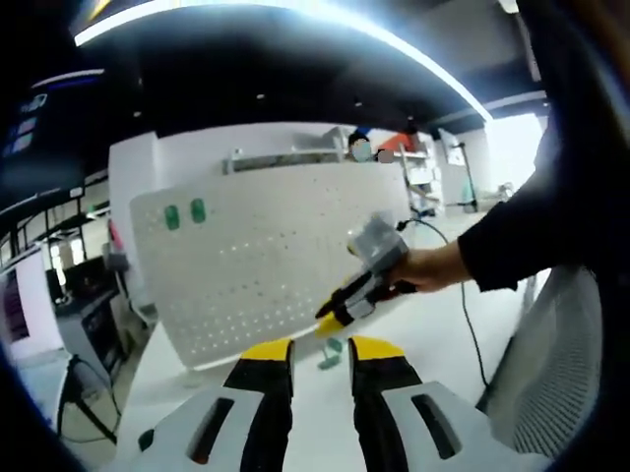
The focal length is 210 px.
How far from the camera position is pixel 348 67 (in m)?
2.027

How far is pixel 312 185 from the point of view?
450 millimetres

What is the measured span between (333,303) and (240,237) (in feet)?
0.684

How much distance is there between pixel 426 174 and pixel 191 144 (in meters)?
4.471

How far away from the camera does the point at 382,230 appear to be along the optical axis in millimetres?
254

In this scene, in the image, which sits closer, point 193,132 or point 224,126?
point 193,132

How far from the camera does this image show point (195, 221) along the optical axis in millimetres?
335

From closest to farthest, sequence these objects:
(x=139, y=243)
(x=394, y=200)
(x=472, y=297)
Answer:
(x=139, y=243) < (x=472, y=297) < (x=394, y=200)

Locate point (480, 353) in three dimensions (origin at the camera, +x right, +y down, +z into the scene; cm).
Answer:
(26.8, 18.6, 22.7)

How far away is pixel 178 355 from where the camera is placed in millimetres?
310

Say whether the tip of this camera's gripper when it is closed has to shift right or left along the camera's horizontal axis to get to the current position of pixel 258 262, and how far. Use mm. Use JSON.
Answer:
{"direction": "left", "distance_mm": 114}

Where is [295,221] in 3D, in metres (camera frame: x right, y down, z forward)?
(-0.046, -0.038, 0.435)

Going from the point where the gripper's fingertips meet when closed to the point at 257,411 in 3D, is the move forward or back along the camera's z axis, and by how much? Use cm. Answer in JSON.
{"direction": "back", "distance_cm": 7.3}

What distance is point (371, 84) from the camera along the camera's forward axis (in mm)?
2416

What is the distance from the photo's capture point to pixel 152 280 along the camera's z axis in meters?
0.293

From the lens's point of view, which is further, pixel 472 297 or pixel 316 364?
pixel 472 297

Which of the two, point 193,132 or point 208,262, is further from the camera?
point 193,132

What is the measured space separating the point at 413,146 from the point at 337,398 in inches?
199.44

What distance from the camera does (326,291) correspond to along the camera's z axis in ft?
1.563

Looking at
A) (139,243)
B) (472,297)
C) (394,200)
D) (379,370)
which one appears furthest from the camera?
(394,200)

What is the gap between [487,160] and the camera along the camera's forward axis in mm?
3457

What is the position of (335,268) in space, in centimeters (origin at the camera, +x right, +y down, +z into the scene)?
(4.0, 6.7, 48.6)

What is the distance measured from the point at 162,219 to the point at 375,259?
36.3cm

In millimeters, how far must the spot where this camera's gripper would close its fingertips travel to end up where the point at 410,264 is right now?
184

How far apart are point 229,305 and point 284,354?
0.322 metres

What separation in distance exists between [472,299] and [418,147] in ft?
15.504

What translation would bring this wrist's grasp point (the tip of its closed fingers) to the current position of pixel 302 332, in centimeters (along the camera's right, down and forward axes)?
(-3.2, 16.3, 32.3)
